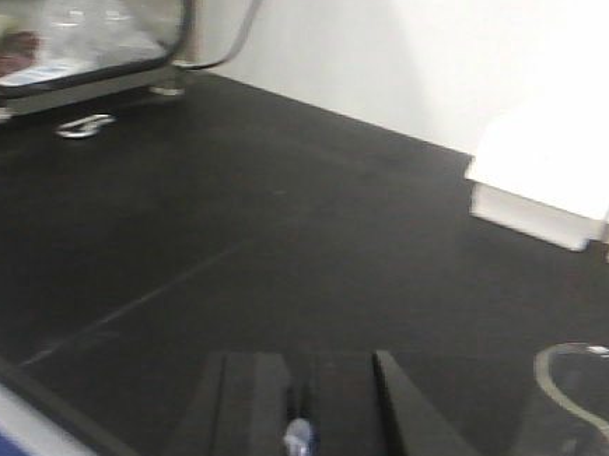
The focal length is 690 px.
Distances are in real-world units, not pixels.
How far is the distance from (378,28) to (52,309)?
716 mm

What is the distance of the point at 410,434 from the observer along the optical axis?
9.1cm

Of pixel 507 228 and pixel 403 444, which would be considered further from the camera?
pixel 507 228

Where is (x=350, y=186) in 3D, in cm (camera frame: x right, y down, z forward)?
(5.9, -5.3, 88.0)

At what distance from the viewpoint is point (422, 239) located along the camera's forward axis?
2.520 feet

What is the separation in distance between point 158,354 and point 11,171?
0.372 meters

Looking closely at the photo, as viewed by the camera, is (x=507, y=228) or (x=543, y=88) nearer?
(x=507, y=228)

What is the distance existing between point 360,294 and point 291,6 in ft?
2.189

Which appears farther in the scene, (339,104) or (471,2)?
(339,104)

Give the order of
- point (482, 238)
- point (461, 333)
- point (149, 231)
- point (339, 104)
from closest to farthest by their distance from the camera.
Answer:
point (461, 333) < point (149, 231) < point (482, 238) < point (339, 104)

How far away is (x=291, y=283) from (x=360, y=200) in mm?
226

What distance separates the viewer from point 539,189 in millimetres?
780

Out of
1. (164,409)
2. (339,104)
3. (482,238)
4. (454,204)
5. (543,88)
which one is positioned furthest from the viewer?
(339,104)

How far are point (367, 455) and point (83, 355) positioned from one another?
0.460 m

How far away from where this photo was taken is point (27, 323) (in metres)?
0.537

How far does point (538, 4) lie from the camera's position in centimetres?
93.5

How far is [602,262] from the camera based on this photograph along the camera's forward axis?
2.527 feet

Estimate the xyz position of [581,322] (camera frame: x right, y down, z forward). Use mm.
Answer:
(259, 89, 654)

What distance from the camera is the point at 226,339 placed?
556 millimetres

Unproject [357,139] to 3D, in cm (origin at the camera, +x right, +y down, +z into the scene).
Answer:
(8.1, -13.5, 105.0)

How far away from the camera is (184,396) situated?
1.610 feet

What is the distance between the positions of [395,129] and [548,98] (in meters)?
0.254

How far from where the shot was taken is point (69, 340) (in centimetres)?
52.7
